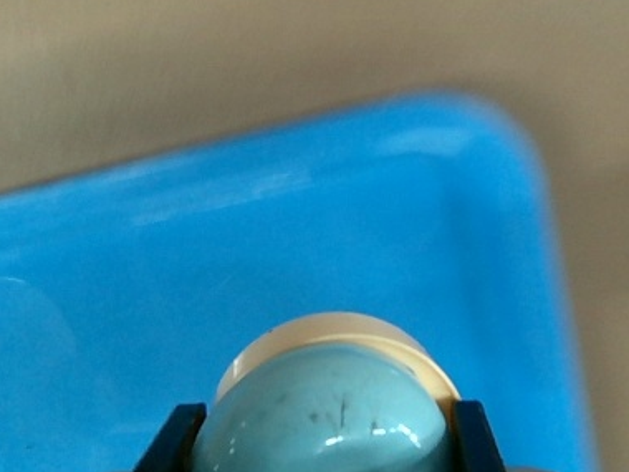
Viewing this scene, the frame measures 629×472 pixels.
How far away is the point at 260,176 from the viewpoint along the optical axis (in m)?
0.225

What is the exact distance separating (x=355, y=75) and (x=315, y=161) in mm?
33

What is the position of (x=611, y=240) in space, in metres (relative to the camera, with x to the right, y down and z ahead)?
(0.109, 0.002, 0.228)

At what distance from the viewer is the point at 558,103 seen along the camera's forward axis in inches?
8.41

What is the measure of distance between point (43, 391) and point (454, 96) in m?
0.204

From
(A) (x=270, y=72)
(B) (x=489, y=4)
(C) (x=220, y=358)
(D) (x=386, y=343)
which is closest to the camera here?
(D) (x=386, y=343)

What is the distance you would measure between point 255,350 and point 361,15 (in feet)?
0.404

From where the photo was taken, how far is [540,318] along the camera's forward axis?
21.1 centimetres

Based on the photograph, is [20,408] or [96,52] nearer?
[96,52]

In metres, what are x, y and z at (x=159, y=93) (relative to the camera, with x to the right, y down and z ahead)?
(-0.056, -0.052, 0.237)

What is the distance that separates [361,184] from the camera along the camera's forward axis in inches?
9.10

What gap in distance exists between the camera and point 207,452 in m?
0.132

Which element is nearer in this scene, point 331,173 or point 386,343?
point 386,343

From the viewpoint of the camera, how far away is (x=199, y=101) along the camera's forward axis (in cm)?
23.5

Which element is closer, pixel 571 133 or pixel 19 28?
pixel 571 133

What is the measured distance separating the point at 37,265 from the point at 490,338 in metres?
0.179

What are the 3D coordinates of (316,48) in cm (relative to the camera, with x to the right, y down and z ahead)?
(0.1, -6.6, 22.1)

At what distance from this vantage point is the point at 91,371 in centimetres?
27.3

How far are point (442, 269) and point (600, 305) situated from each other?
62mm

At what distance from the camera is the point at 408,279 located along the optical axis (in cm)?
24.1

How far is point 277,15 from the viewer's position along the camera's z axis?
22.0 centimetres

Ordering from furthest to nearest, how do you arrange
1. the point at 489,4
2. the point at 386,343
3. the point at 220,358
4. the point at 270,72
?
the point at 220,358
the point at 270,72
the point at 489,4
the point at 386,343

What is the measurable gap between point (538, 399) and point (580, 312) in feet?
0.124
